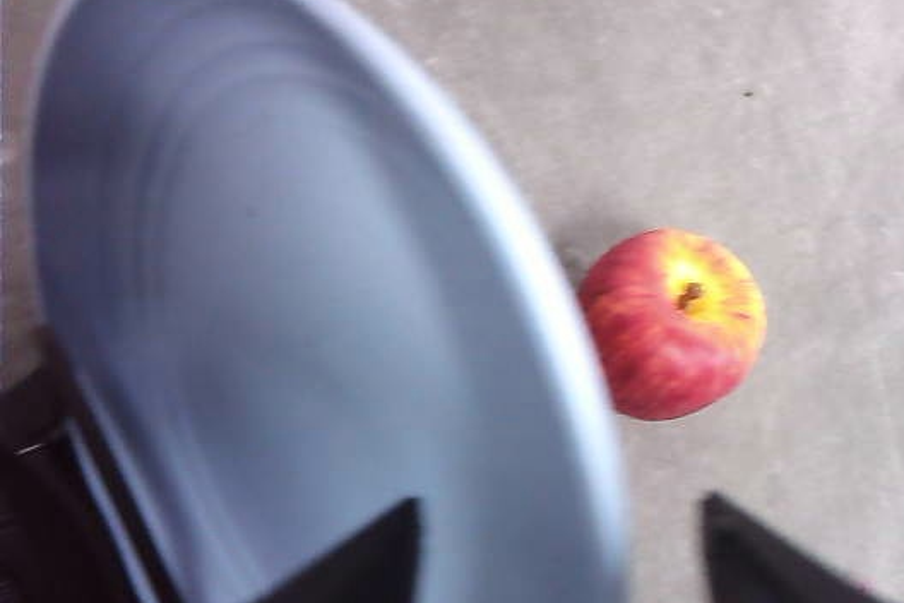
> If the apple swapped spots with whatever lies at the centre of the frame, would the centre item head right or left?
right
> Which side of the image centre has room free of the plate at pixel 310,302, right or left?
right
